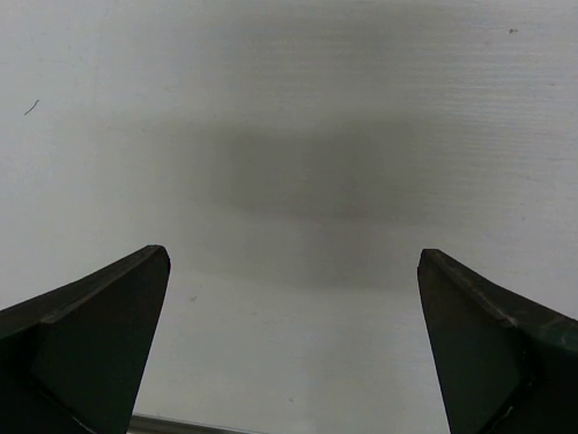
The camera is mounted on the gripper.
Does point (x=286, y=296) lie beyond 17 centimetres of the camera?
Answer: yes
Estimate depth: point (x=80, y=38).
Answer: 20.0 centimetres
What's the depth of point (x=39, y=232) in this frame?
Answer: 27.2 centimetres
